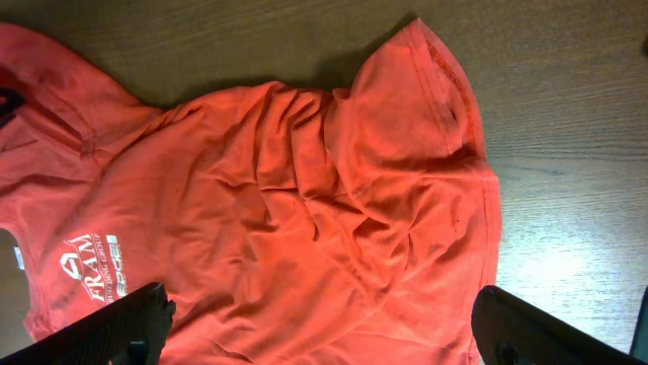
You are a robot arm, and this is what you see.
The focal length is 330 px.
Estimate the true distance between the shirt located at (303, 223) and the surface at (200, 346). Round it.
My estimate is 21 centimeters.
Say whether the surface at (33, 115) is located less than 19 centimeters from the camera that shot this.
No
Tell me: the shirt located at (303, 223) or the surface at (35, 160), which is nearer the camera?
The shirt located at (303, 223), I think.
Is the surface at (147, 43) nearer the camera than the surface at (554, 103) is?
No
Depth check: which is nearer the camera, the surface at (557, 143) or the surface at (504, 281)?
It's the surface at (557, 143).
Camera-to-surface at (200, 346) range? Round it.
About 39 centimeters from the camera.
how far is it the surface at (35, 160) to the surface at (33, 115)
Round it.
The distance is about 6 centimeters.
